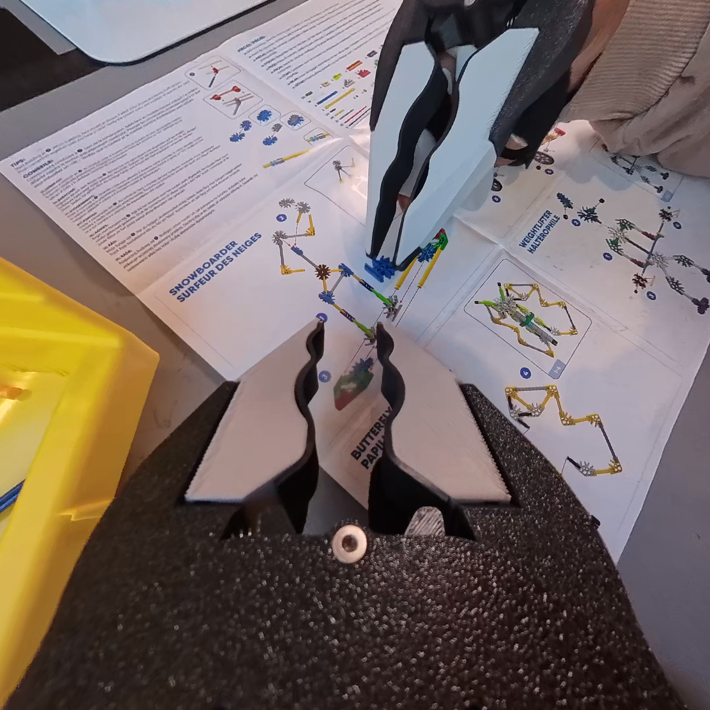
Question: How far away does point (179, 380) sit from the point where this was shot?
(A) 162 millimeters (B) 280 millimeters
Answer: (A) 162 millimeters

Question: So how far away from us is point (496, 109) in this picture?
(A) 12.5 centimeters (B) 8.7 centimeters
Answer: (A) 12.5 centimeters

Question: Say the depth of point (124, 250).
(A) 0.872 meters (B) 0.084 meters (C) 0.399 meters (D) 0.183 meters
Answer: (D) 0.183 meters

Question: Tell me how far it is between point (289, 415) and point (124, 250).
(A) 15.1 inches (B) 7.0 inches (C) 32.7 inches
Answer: (B) 7.0 inches

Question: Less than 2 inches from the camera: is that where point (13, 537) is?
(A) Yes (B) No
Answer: (B) No

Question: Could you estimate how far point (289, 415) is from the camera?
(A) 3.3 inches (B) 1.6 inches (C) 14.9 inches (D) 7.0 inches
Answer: (A) 3.3 inches

